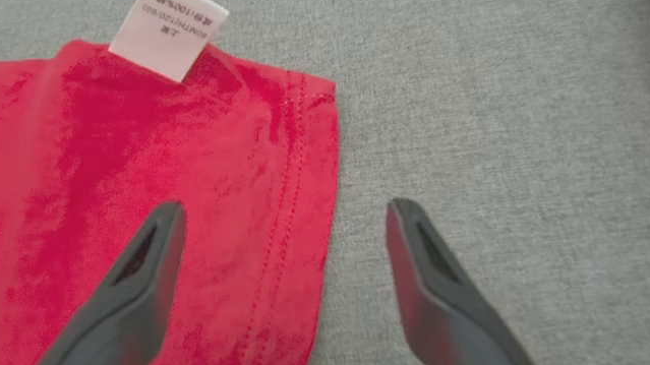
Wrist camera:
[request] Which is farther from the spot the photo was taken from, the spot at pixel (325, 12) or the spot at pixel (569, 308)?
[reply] The farther one is the spot at pixel (325, 12).
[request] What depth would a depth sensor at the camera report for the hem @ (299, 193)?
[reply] It's roughly 0.152 m from the lens.
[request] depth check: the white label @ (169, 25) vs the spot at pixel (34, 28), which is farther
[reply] Looks like the spot at pixel (34, 28).
